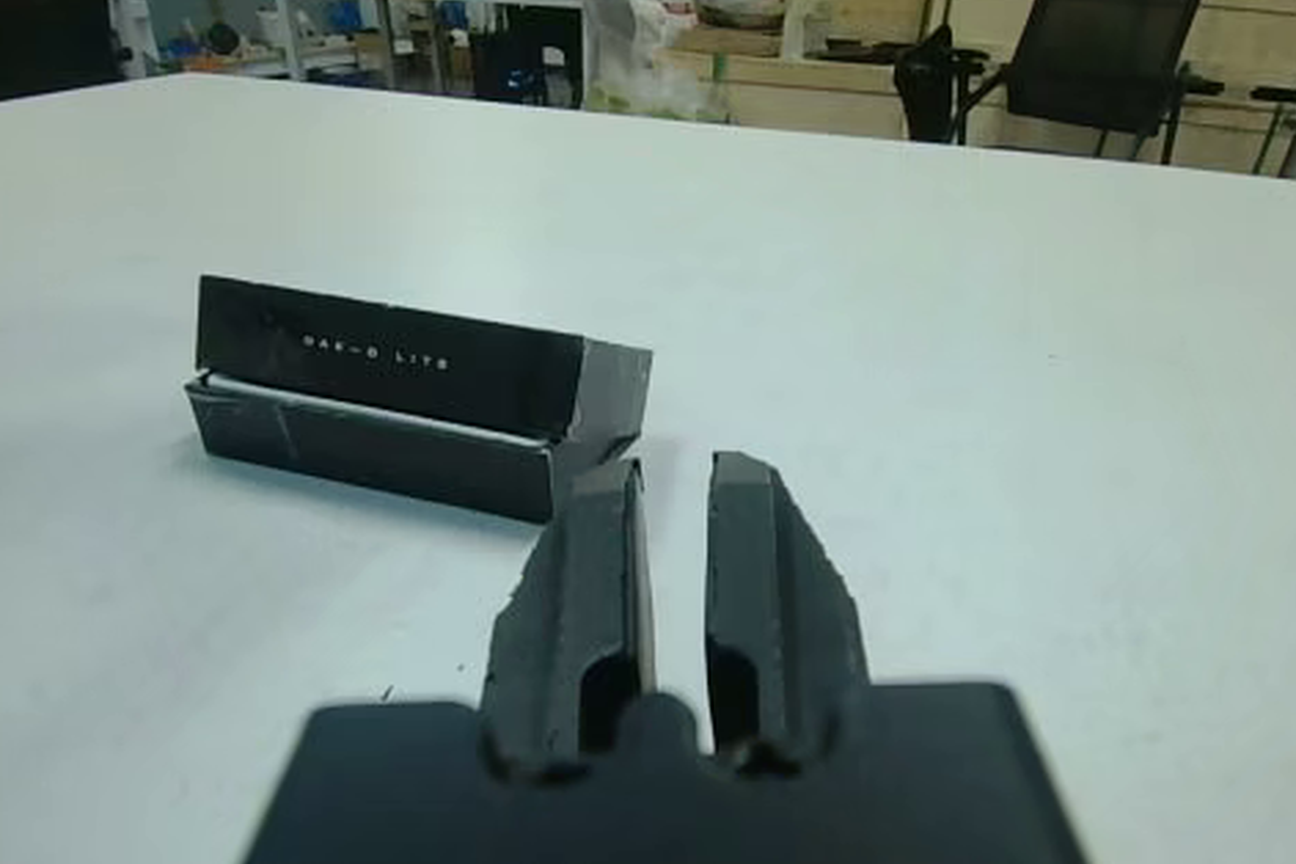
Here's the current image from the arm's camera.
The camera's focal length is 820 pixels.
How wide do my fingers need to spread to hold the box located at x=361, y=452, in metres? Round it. That'd be about 0.05 m.
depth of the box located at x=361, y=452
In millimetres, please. About 220 mm from the camera.
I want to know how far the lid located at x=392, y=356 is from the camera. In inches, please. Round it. About 8 in from the camera.
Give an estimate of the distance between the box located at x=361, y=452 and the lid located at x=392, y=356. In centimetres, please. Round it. Around 3 cm.
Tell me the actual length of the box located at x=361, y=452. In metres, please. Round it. Around 0.12 m, longest side.
